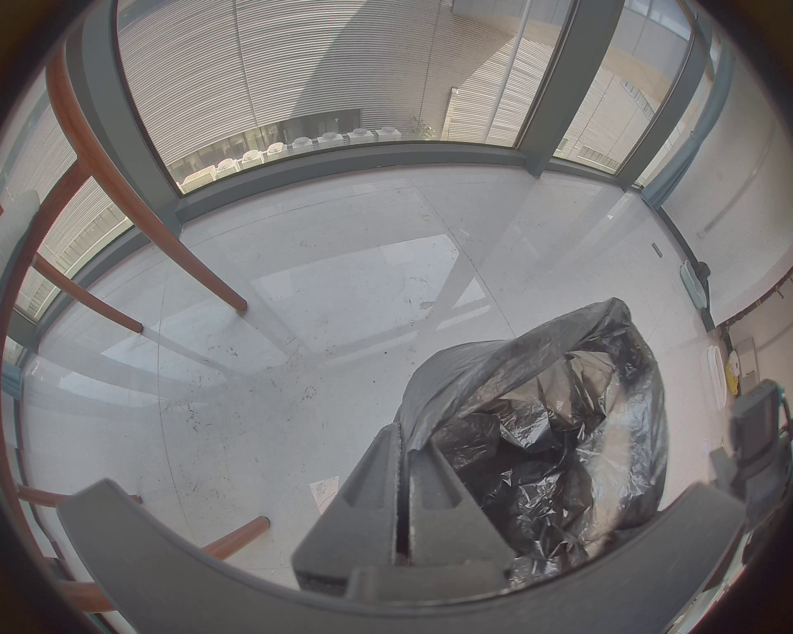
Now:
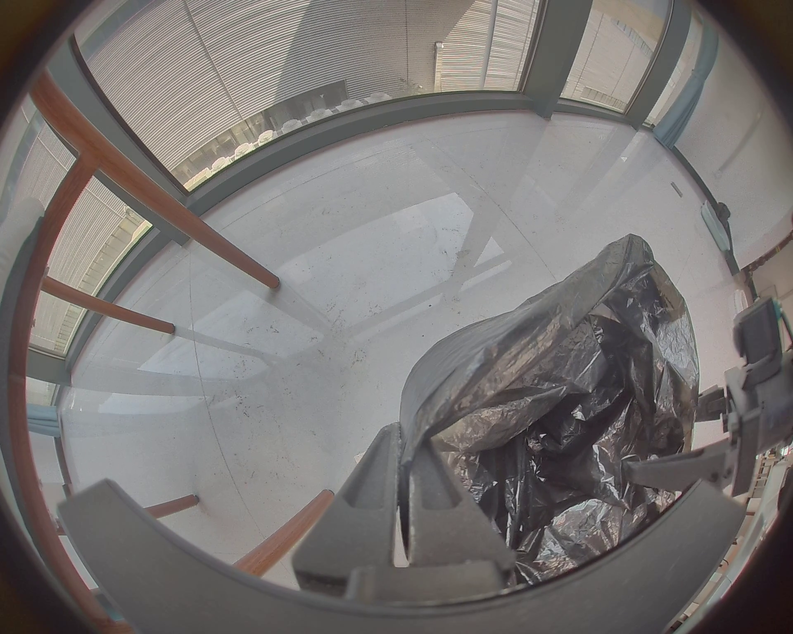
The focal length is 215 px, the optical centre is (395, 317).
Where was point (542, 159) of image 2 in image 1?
[524, 217]
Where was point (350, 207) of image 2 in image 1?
[328, 243]
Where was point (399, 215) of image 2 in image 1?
[373, 258]
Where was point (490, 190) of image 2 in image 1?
[466, 243]
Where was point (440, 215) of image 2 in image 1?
[411, 263]
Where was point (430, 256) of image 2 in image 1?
[395, 303]
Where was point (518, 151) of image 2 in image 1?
[502, 207]
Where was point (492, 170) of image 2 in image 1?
[471, 224]
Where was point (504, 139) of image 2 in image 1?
[490, 194]
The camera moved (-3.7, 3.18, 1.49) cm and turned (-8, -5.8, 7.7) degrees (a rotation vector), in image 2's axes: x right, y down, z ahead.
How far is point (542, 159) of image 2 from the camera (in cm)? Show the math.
Same point in image 1: (524, 217)
Lens distortion: too large to triangulate
Depth by eye ≈ 55.6 cm
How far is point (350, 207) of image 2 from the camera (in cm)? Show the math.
Same point in image 1: (328, 243)
Lens distortion: too large to triangulate
Depth by eye ≈ 49.7 cm
